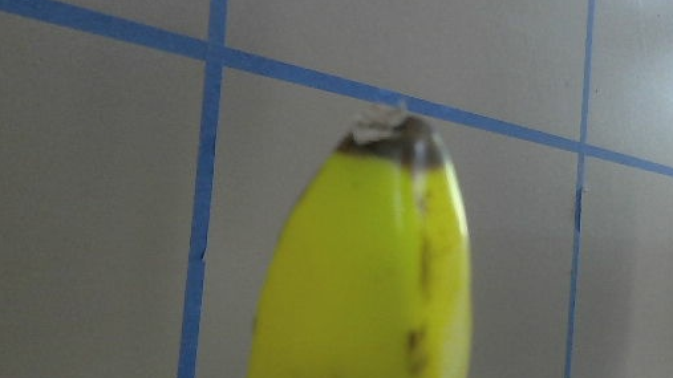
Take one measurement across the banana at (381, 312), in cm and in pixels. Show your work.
True size ≈ 3.7 cm
Endpoints: (259, 299), (470, 322)
Size in the image = √((470 − 259)² + (322 − 299)²) = 212 px
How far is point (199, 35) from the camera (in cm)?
30.7
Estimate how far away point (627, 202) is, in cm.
62.2
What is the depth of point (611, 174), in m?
0.598
